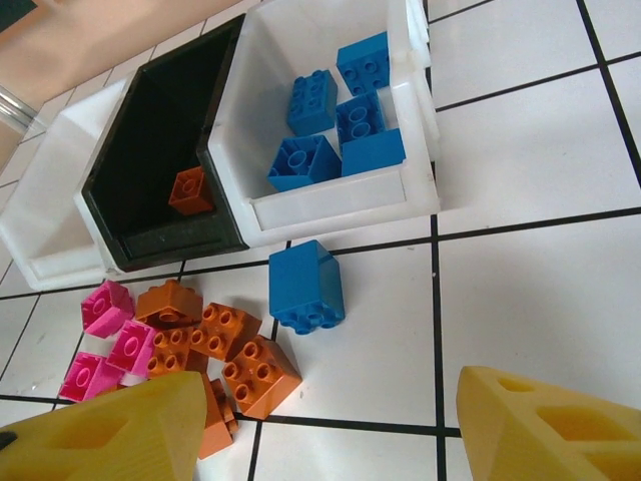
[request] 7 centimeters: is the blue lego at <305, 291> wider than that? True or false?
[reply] false
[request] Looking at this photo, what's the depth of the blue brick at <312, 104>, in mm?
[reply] about 301 millimeters
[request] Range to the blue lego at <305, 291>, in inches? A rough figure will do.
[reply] about 8 inches
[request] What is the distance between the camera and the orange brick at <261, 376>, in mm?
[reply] about 210 millimeters
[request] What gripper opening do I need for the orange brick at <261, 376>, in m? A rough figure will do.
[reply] about 0.03 meters
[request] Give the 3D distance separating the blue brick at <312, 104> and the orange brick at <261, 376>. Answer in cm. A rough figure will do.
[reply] about 20 centimeters
